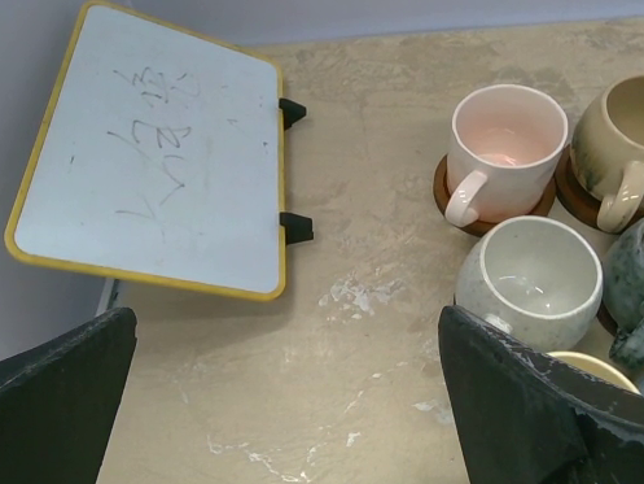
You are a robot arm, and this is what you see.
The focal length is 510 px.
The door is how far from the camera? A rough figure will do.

not in the image

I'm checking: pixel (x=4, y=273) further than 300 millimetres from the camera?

yes

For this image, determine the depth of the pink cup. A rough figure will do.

439 millimetres

